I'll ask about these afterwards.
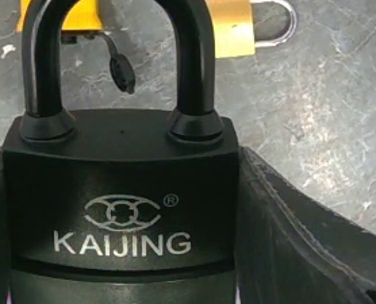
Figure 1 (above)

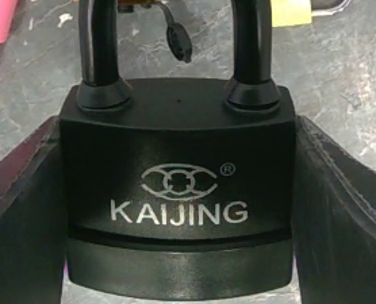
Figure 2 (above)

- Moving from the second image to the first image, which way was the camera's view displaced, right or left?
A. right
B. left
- A
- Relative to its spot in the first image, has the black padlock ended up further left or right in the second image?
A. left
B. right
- B
